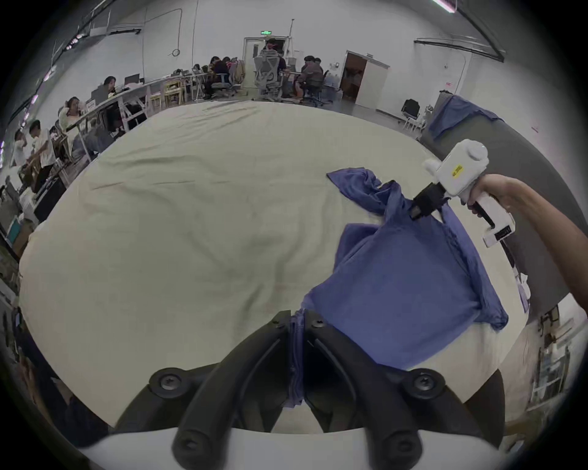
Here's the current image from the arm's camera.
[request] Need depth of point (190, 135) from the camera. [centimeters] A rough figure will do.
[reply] 47 cm
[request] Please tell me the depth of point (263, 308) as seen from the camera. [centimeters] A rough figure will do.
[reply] 20 cm
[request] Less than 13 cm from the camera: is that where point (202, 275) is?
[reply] no
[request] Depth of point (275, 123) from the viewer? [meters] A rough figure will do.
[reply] 0.60 m
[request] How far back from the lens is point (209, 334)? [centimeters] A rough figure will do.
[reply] 17 cm
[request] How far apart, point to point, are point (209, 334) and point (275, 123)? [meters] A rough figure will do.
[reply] 0.71 m
